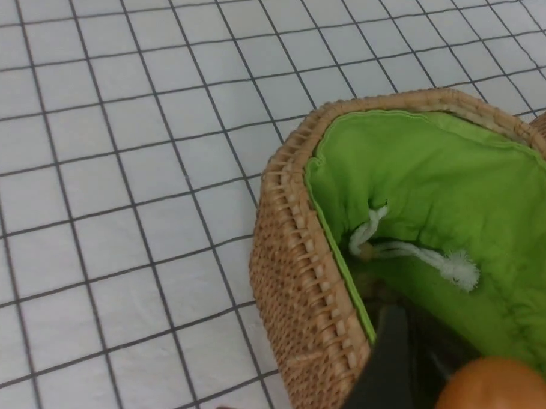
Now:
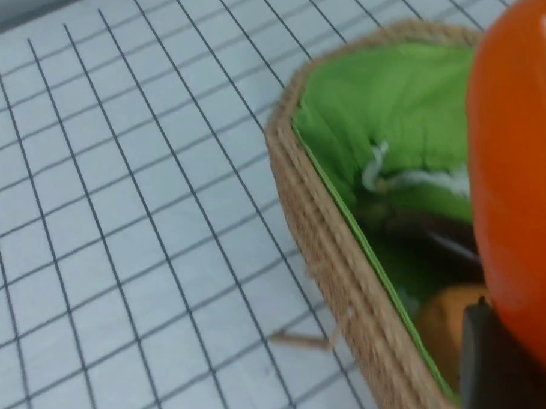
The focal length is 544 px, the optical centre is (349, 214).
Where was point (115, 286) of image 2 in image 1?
[13, 300]
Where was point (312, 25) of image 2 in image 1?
[309, 48]
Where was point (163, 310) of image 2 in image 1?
[70, 344]
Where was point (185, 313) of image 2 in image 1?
[100, 352]
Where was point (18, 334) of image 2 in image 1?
out of view
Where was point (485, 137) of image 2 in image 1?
moved
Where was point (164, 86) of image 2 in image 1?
[127, 67]
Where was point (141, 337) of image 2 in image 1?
[35, 374]
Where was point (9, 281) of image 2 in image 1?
out of view
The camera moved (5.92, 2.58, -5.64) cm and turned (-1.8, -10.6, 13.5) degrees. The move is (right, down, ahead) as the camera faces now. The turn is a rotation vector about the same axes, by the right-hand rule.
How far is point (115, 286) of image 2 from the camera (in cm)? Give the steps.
In image 1: (13, 300)
Lens distortion: small
Corrected for the turn = (13, 300) rotated by (1.8, 10.6, -13.5) degrees = (164, 334)
Parallax in x = 164 - 115 = 49 px
Pixels from centre = 164 - 349 = -185 px
Depth = (focal length * move right - pixels from centre * move ahead) / parallax = (544 * 5.92 - (-185) * (-5.64)) / 49 = (3220.48 - 1043.4) / 49 = 2177.08 / 49 = 44.4 cm
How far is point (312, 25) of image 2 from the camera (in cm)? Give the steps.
In image 1: (309, 48)
Lens distortion: small
Corrected for the turn = (309, 48) rotated by (1.8, 10.6, -13.5) degrees = (369, 32)
Parallax in x = 369 - 312 = 57 px
Pixels from centre = 369 - 349 = 20 px
Depth = (focal length * move right - pixels from centre * move ahead) / parallax = (544 * 5.92 - 20 * (-5.64)) / 57 = (3220.48 - (-112.8)) / 57 = 3333.28 / 57 = 58.5 cm
